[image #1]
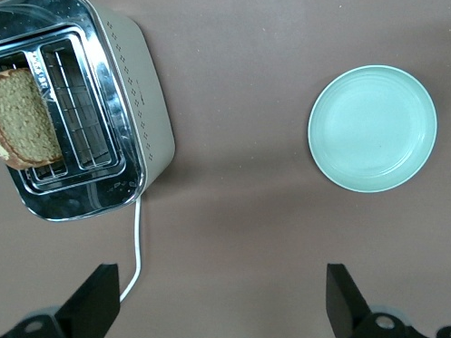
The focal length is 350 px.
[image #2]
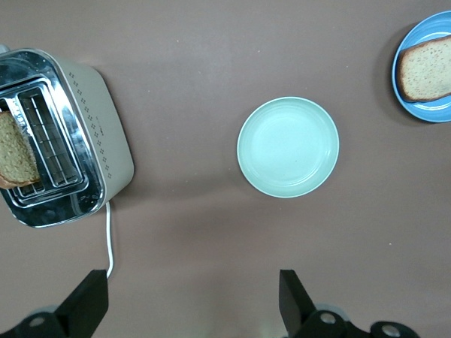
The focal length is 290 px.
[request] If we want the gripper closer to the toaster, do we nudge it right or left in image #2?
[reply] Left
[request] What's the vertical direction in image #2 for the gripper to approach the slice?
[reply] Up
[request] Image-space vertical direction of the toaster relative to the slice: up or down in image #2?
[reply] Up
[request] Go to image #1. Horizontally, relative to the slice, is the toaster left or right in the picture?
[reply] Right
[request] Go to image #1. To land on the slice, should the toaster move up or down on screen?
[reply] Down
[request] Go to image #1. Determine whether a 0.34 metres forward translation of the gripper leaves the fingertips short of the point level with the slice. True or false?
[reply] False
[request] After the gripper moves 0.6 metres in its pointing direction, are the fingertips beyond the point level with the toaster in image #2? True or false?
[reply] True
